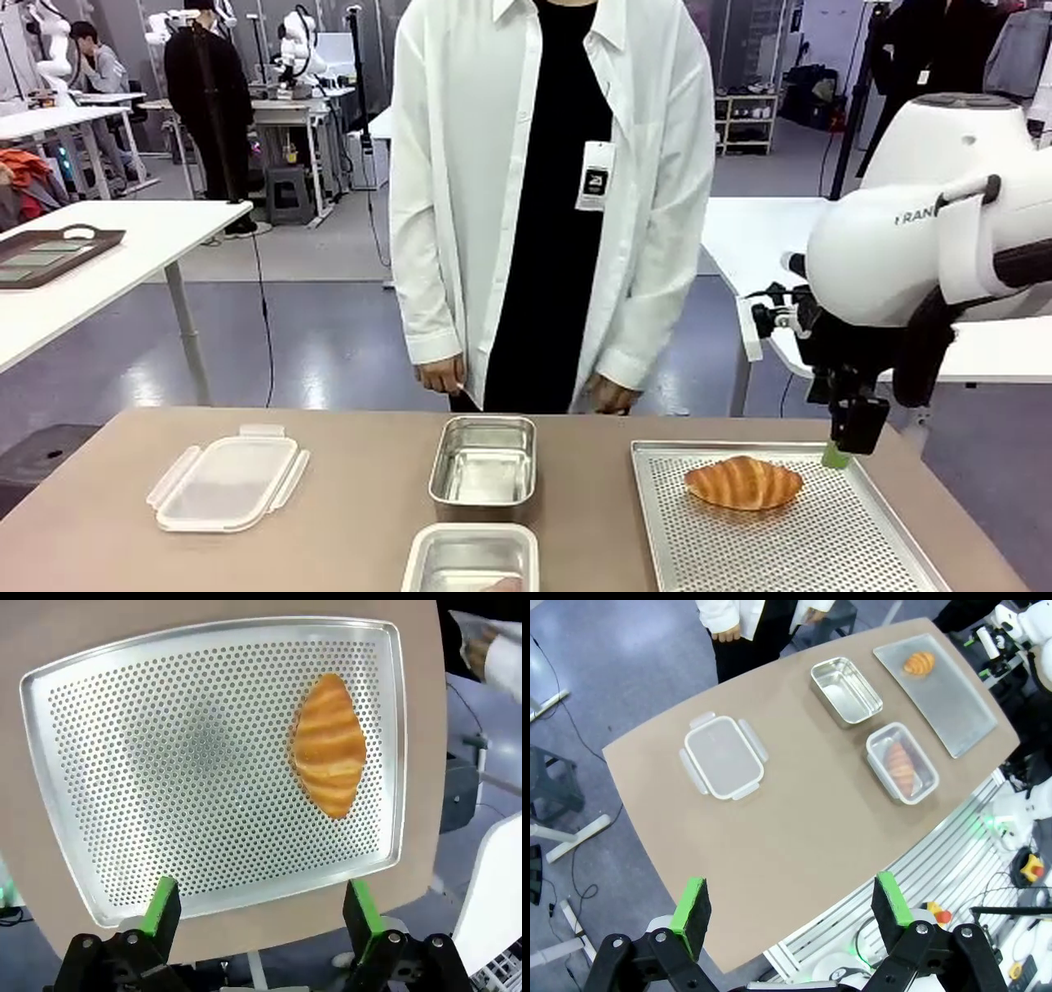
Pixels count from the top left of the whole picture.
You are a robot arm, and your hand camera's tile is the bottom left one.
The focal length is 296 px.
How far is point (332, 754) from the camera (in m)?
0.260
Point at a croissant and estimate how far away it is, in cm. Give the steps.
Position in the image: (329, 745)
Endpoints: (294, 735), (366, 754)
Size in the image = √((366 − 294)² + (754 − 735)²) = 74 px
Actual size ≈ 7.1 cm
Depth = focal length × actual size / size in the image = 296 × 7.1 / 74 = 28.4 cm
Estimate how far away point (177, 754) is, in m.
0.279
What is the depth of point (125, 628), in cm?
22.8
